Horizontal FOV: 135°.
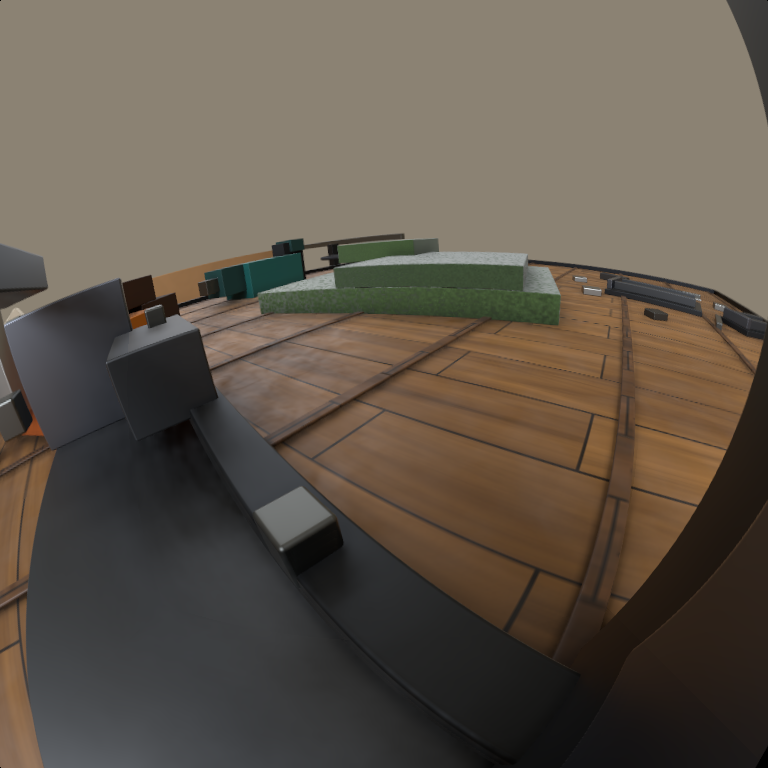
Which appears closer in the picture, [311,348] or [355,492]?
[355,492]

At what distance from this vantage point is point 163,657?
0.071 m

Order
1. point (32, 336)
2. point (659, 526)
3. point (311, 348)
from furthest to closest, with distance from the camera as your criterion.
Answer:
1. point (311, 348)
2. point (32, 336)
3. point (659, 526)

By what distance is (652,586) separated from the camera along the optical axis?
0.042 m

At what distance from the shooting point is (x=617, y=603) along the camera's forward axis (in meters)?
0.093

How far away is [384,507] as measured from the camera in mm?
171

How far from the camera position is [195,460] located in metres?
0.188

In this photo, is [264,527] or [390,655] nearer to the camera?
[390,655]

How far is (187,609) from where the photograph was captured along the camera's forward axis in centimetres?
9.3

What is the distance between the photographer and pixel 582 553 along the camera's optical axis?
12.3 cm

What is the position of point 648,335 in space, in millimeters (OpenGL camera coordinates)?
(422, 77, -398)

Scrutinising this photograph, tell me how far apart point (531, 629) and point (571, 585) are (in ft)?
0.096

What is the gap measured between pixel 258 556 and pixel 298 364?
284 mm

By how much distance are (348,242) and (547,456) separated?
2.076 m

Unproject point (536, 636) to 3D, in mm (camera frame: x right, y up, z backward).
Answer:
(60, -100, -92)

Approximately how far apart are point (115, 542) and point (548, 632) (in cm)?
21.2

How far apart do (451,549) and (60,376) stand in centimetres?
34.1

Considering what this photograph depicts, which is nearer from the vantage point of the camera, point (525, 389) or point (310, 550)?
point (310, 550)

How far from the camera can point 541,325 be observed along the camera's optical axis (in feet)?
1.507

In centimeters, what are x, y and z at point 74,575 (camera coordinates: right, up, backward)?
(-16.0, -9.9, -9.3)

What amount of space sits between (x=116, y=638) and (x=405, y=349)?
0.384 meters

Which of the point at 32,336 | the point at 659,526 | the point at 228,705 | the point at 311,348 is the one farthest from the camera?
the point at 311,348

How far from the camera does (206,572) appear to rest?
11.2cm
